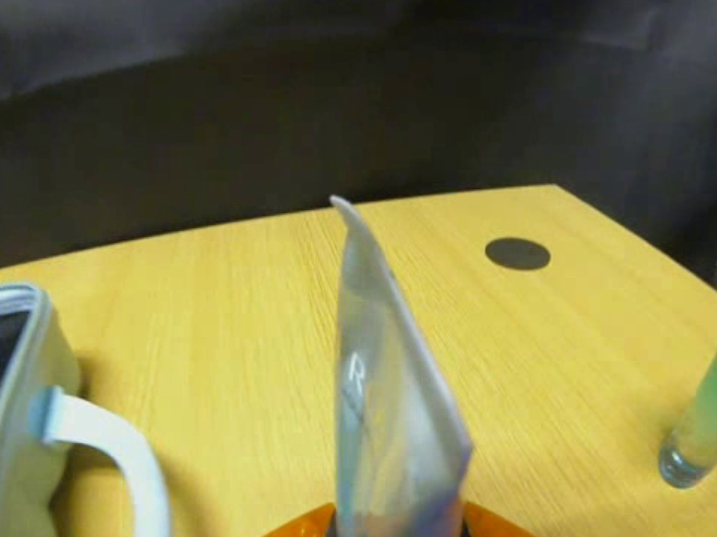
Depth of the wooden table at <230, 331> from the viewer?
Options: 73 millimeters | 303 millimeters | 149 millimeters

303 millimeters

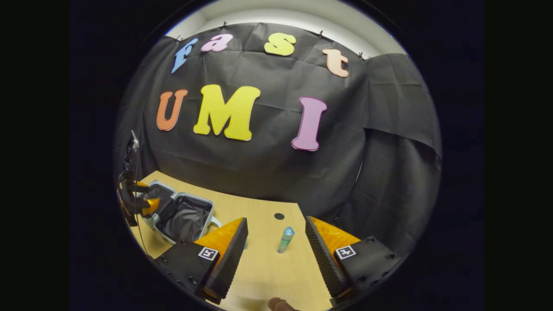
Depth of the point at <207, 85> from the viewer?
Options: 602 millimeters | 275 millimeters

602 millimeters

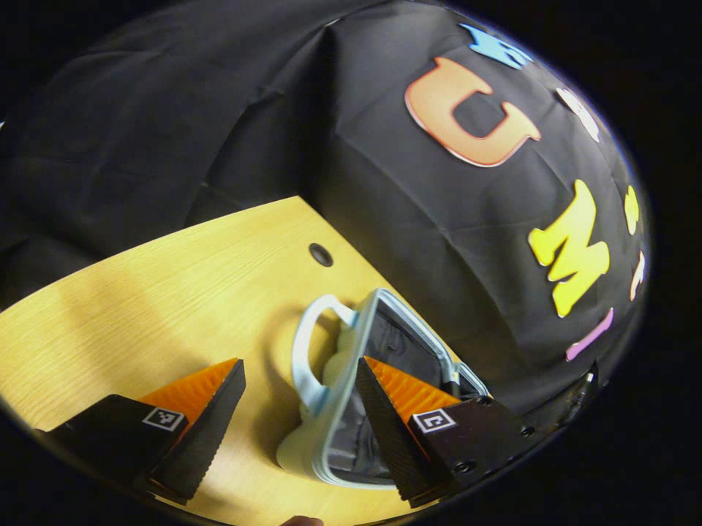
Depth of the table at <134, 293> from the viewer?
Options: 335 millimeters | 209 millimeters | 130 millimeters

130 millimeters

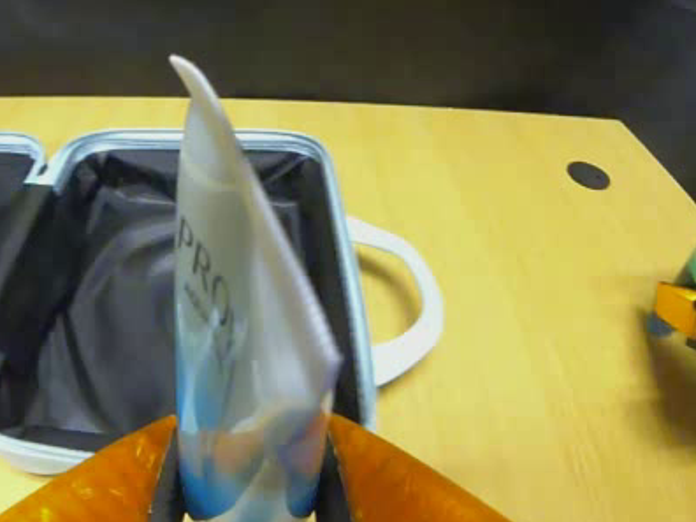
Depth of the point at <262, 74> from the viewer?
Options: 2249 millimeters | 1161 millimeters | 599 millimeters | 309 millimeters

599 millimeters

